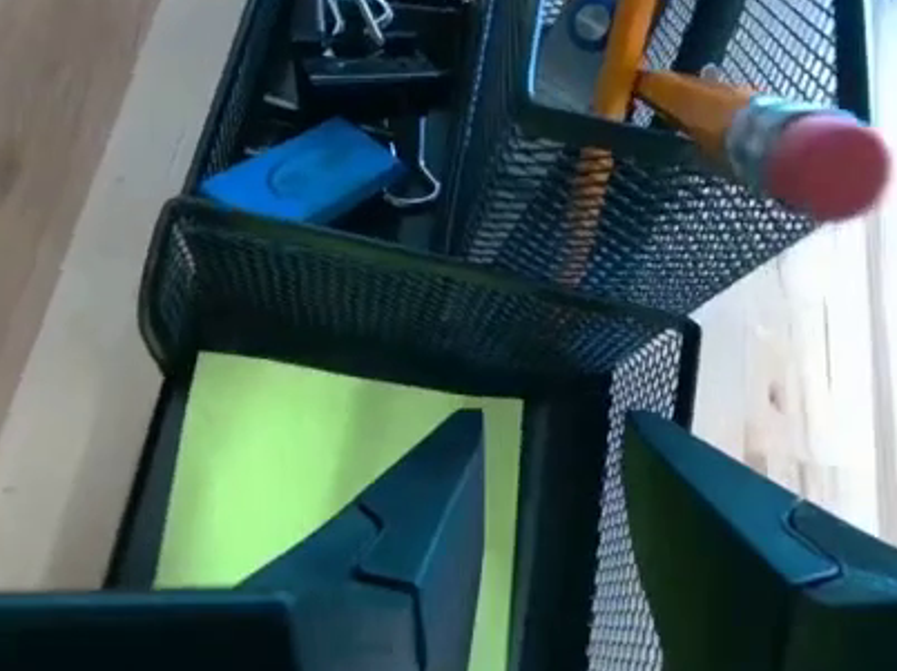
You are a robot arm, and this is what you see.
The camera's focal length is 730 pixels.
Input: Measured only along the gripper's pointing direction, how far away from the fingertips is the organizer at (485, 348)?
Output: Approximately 5 centimeters
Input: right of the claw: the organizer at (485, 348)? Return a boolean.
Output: False
